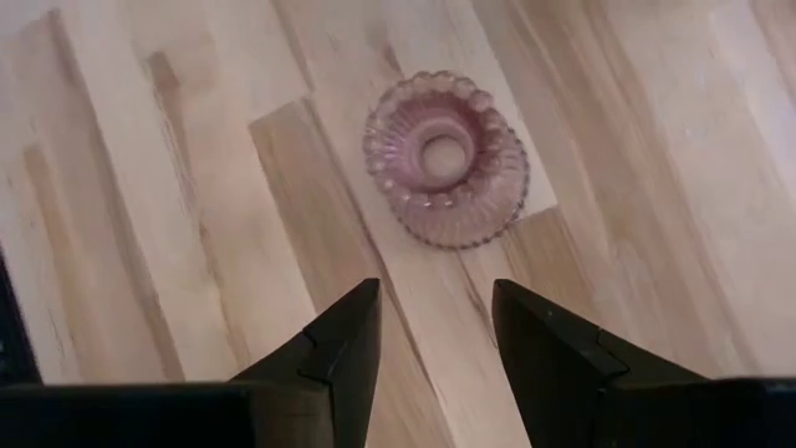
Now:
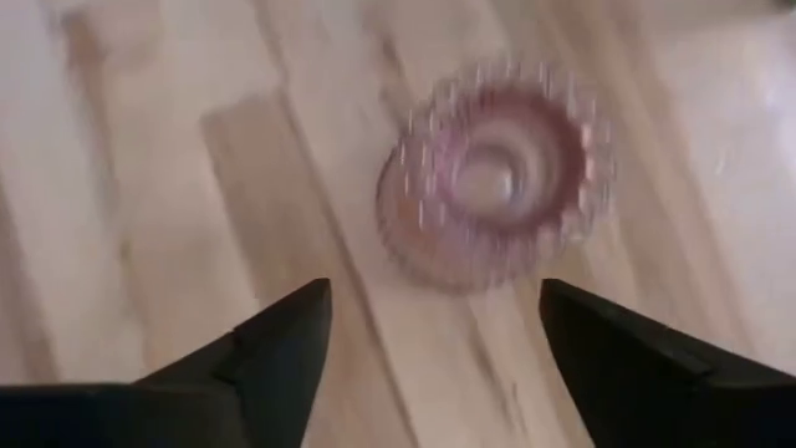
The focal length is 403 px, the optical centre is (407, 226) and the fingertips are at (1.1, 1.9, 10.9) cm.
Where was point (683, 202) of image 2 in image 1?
[652, 167]
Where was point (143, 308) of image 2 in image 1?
[218, 273]
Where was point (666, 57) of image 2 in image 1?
[631, 37]
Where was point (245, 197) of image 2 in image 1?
[286, 185]
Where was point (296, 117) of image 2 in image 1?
[320, 119]
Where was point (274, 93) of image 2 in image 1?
[303, 102]
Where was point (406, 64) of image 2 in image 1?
[403, 67]
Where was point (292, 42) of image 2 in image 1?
[315, 60]
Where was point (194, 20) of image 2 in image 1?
[241, 49]
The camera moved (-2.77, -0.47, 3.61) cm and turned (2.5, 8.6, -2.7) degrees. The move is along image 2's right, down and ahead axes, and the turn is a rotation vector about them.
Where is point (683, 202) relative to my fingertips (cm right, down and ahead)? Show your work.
In image 1: (652, 167)
Lens distortion: small
Without the rotation = (652, 167) rotated by (-2.5, -8.6, 2.7) degrees = (577, 198)
Disparity in x = 577 - 683 = -106 px
Pixels from centre = 577 - 407 = 170 px
Depth = (focal length * move right - pixels from centre * move ahead) / disparity = (403 * (-2.77) - 170 * 3.61) / (-106) = (-1116.31 - 613.7) / (-106) = -1730.01 / (-106) = 16.3 cm
Right of the camera = (x - centre x) * depth / focal length = (683 - 407) * 16.3 / 403 = 11.2 cm
Down from the camera = (y - centre y) * depth / focal length = (202 - 226) * 16.3 / 403 = -1.0 cm
Offset = (right, down, depth) - fingertips = (11.2, -1.0, 16.3) - (1.1, 1.9, 10.9) = (10.1, -2.9, 5.4) cm
Between the fingers? no
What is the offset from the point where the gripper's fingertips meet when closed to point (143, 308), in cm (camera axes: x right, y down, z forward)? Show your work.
In image 1: (218, 273)
Lens distortion: small
Without the rotation = (218, 273) rotated by (-2.5, -8.6, 2.7) degrees = (134, 285)
Disparity in y = 285 - 308 = -23 px
Pixels from centre = 285 - 226 = 59 px
Depth = (focal length * move down - pixels from centre * move ahead) / disparity = (403 * (-0.47) - 59 * 3.61) / (-23) = (-189.41 - 212.99) / (-23) = -402.4 / (-23) = 17.5 cm
Right of the camera = (x - centre x) * depth / focal length = (143 - 407) * 17.5 / 403 = -11.5 cm
Down from the camera = (y - centre y) * depth / focal length = (308 - 226) * 17.5 / 403 = 3.6 cm
Offset = (right, down, depth) - fingertips = (-11.5, 3.6, 17.5) - (1.1, 1.9, 10.9) = (-12.6, 1.7, 6.6) cm
Between the fingers? no
